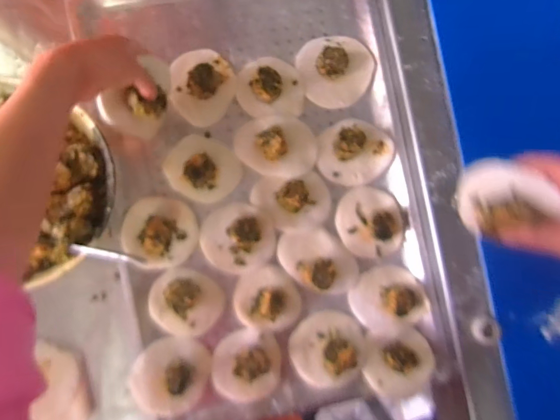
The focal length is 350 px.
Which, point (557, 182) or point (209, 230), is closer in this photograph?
point (557, 182)

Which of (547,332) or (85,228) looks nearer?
(85,228)

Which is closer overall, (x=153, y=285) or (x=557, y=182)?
(x=557, y=182)

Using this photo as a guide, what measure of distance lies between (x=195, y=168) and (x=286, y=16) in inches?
9.30

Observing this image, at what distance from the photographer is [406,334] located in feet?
1.50

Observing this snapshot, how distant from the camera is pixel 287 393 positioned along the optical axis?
1.473ft

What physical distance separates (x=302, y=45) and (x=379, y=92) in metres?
0.12

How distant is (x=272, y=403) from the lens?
17.59 inches

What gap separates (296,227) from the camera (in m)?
0.46

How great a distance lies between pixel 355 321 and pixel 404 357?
7.5 cm

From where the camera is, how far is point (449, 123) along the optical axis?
44.8cm

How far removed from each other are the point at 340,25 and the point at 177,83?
229mm

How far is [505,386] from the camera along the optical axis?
0.45m

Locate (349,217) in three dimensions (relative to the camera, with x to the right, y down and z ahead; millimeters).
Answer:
(93, 10, 468)

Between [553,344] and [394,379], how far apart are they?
0.696 ft

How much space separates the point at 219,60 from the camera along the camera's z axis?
1.481 ft

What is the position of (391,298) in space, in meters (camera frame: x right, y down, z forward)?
(0.144, 0.115, 0.456)

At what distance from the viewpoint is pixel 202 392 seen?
1.441 ft

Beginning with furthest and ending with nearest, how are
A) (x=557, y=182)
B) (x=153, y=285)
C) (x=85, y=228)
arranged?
(x=153, y=285)
(x=85, y=228)
(x=557, y=182)

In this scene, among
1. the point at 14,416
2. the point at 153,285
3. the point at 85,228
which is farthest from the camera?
the point at 153,285

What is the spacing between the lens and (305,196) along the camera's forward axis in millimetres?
442

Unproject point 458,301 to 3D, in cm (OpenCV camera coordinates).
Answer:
(22.8, 11.6, 44.7)

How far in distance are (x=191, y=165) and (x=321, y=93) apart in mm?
195
